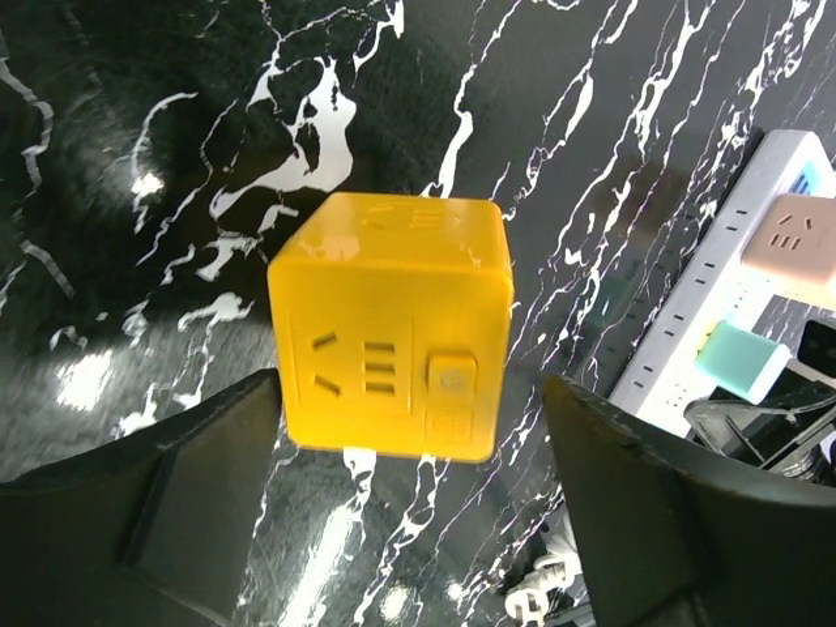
Would pulling the teal plug toward the yellow cube adapter mean dragging it to the right in the image?
=> no
Suppose a leash fixed at the camera lets a toy go as far as the socket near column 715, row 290 at most. Could the toy get to the yellow cube adapter?
=> yes
Viewed from the camera, which direction does the yellow cube adapter move if it trades places with the socket: right or left?
=> right
Where would the socket land, bottom or top, once the image is given a quarter-turn counterclockwise?
=> top
Does `assert z(the socket) >= z(the yellow cube adapter)` pass, with z the distance along the camera's optical axis?
=> yes
